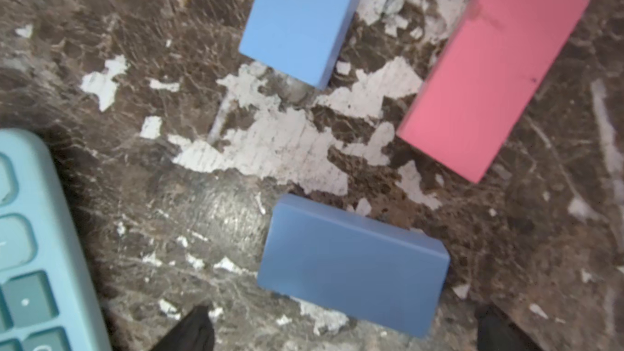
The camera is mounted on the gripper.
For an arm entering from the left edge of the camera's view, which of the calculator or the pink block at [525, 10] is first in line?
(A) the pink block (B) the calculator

B

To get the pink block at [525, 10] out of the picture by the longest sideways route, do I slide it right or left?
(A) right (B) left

B

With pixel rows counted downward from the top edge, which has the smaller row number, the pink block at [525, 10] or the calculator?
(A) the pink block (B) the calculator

A

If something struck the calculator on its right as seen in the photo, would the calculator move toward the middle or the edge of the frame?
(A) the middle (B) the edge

B

